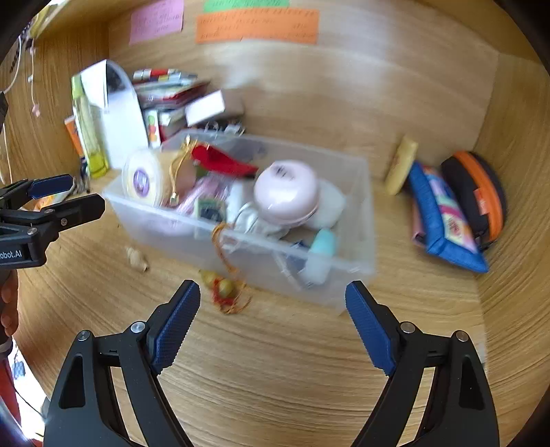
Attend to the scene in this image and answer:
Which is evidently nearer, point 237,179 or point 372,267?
point 372,267

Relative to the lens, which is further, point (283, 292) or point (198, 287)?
point (283, 292)

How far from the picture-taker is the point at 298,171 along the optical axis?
7.18 inches

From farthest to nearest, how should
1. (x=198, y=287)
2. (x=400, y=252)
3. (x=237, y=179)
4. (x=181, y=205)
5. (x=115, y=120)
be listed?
1. (x=115, y=120)
2. (x=400, y=252)
3. (x=237, y=179)
4. (x=181, y=205)
5. (x=198, y=287)

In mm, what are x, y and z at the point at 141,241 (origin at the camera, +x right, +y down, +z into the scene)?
(-153, 15, 216)

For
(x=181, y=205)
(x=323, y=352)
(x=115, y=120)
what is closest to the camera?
(x=323, y=352)

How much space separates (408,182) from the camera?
289 mm

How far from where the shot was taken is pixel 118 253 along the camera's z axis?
203 mm

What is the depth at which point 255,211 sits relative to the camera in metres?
0.185

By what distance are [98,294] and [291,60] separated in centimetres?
40.7

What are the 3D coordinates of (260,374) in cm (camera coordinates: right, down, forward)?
(-0.9, 11.5, 13.9)

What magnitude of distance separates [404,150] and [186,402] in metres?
0.400

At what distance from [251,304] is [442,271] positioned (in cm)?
25.1

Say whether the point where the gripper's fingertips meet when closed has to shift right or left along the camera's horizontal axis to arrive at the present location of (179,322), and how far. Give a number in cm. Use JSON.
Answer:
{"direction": "left", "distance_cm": 4.1}

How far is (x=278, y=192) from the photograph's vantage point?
0.179m

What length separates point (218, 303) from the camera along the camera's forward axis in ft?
0.578

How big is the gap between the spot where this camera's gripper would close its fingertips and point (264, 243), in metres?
0.028

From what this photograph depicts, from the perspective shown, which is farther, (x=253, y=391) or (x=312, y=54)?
(x=312, y=54)

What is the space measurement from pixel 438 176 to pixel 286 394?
35.0 centimetres

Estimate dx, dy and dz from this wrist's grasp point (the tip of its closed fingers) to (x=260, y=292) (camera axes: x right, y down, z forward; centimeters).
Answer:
(-1.2, 2.3, 6.2)

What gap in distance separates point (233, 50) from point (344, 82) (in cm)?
18.9

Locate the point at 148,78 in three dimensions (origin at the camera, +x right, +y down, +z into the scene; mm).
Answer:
(-225, -273, 266)

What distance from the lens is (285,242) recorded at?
23.3 cm

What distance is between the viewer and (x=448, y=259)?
182 mm

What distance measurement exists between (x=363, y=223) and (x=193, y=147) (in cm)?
18.6

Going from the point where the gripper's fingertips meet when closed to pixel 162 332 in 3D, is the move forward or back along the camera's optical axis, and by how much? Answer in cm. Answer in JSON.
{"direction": "back", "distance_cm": 6.5}

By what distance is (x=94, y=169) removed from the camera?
11.70 inches
